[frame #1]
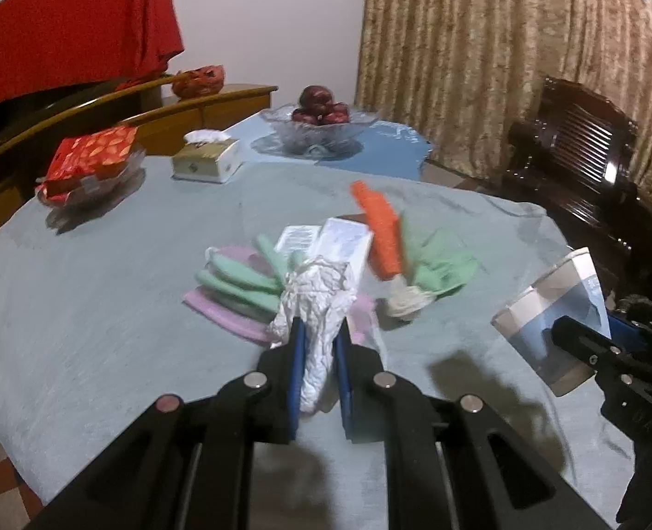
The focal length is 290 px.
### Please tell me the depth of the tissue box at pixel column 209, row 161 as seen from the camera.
453 millimetres

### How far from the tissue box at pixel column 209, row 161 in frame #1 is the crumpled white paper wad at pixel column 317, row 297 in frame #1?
440 millimetres

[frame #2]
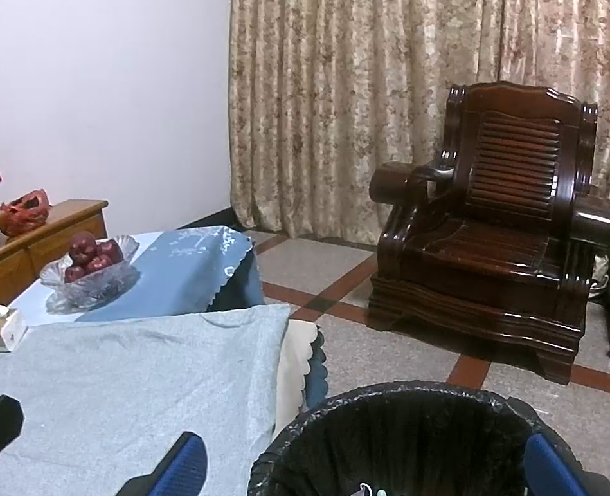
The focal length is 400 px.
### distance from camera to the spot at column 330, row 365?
1352 millimetres

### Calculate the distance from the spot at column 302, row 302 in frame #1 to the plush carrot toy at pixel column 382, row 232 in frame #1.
222 millimetres

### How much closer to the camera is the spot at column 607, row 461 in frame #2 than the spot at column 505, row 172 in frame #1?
336 millimetres

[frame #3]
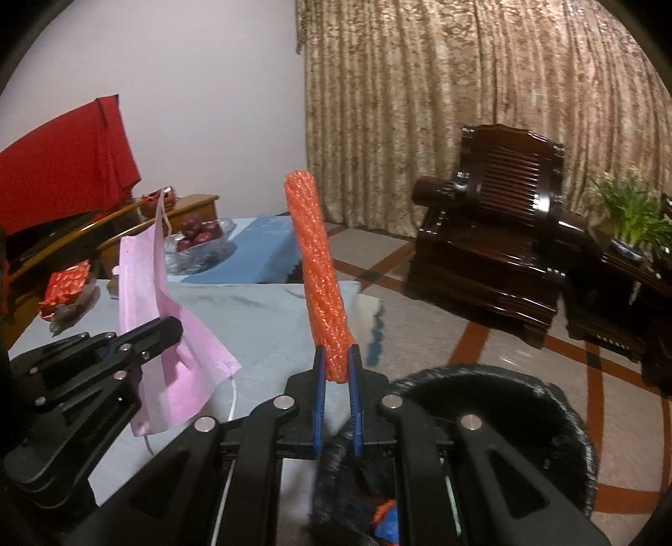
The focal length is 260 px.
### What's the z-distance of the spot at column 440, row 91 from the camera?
1371 millimetres

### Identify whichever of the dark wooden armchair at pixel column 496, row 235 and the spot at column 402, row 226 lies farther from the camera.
the spot at column 402, row 226

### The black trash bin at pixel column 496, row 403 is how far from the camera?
286 millimetres

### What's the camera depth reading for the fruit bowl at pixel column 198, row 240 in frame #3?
679 millimetres

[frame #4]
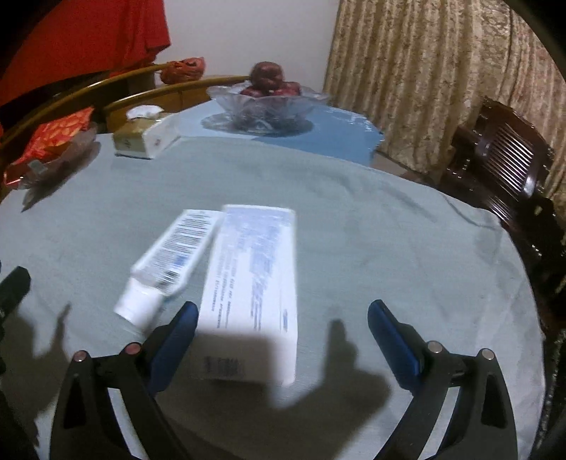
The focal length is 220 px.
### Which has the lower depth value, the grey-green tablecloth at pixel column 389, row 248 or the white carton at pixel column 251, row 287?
the white carton

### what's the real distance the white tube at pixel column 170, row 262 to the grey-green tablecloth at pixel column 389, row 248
200 millimetres

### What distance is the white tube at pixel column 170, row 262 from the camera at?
159 millimetres

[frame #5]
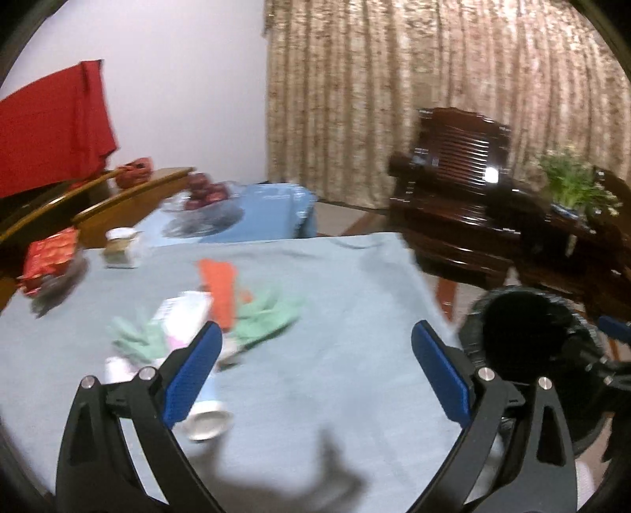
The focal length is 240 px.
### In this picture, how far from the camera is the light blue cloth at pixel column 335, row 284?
411 millimetres

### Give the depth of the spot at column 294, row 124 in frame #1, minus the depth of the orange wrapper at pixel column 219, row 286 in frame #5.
168 millimetres

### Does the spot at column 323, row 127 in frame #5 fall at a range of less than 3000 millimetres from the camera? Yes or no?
yes

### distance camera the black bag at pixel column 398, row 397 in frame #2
445 millimetres

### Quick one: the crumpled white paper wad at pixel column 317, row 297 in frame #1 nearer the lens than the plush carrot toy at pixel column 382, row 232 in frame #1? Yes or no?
yes

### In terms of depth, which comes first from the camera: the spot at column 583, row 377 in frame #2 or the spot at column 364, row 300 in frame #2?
the spot at column 583, row 377 in frame #2

